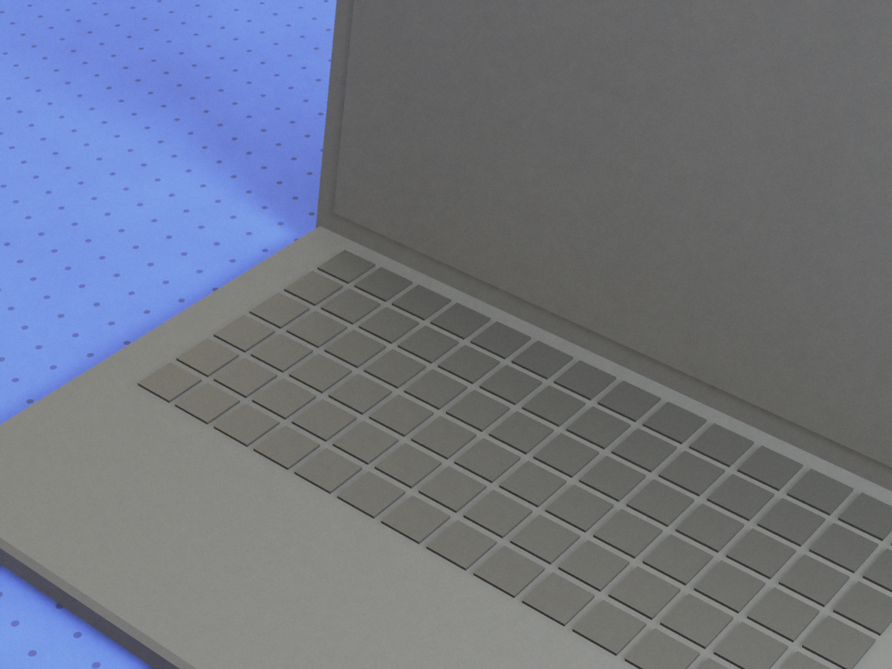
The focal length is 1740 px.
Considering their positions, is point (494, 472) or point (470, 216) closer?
point (494, 472)

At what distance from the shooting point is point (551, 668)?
1.685ft

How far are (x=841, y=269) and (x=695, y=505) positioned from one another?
0.090m

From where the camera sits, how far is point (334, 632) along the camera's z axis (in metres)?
0.525

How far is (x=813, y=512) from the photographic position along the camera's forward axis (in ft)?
1.868

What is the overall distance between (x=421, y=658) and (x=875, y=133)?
8.38 inches

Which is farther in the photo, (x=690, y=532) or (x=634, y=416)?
(x=634, y=416)

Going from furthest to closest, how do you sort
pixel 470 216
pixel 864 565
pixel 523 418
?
pixel 470 216
pixel 523 418
pixel 864 565

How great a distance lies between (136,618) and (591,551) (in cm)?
14.3

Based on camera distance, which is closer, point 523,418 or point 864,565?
point 864,565

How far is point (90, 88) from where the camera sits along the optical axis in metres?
0.824

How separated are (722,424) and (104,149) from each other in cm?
32.3

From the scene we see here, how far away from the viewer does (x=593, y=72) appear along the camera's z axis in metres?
0.600

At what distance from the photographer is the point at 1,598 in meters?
0.553

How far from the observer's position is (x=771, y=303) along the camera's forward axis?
584 millimetres

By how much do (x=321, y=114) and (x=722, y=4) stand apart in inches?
11.21

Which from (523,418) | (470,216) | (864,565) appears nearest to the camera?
(864,565)

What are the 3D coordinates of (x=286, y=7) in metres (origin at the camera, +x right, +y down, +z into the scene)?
(-0.082, -0.168, 0.894)

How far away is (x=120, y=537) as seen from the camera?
1.831 feet

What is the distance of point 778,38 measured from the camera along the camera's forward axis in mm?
552

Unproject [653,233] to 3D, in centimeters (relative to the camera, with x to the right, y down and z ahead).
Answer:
(7.2, -3.5, 60.5)

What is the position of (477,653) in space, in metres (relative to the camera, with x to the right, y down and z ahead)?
(0.009, 0.095, 0.519)
